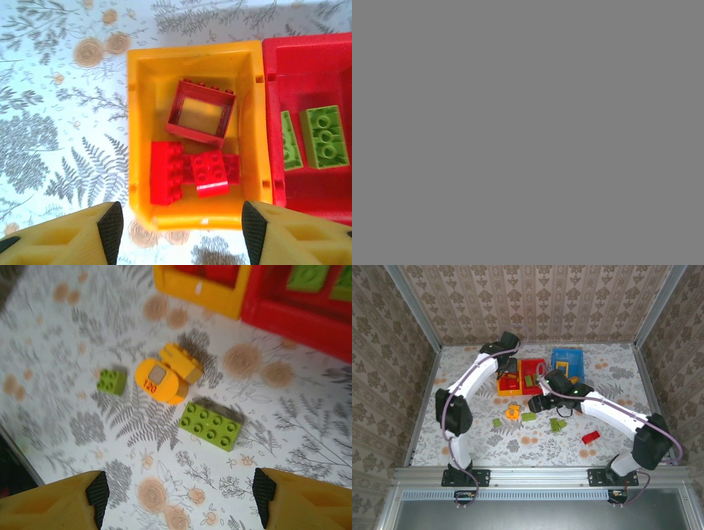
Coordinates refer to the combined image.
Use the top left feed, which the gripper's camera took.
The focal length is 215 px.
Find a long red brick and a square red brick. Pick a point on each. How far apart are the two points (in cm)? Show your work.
Long red brick: pixel (167, 172), depth ≈ 21.3 cm
Square red brick: pixel (210, 174), depth ≈ 21.2 cm
Difference across the image ≈ 4.2 cm
Depth difference = 21.3 - 21.2 = 0.1 cm
Distance = √(difference across the image² + depth difference²) = √(4.2² + 0.1²) = 4.2 cm
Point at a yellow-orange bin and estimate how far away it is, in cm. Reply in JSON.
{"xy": [140, 121], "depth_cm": 19.2}
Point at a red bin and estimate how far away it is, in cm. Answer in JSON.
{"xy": [308, 66], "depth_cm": 22.6}
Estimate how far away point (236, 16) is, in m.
0.265
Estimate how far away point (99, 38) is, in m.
0.280
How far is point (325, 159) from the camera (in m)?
0.225
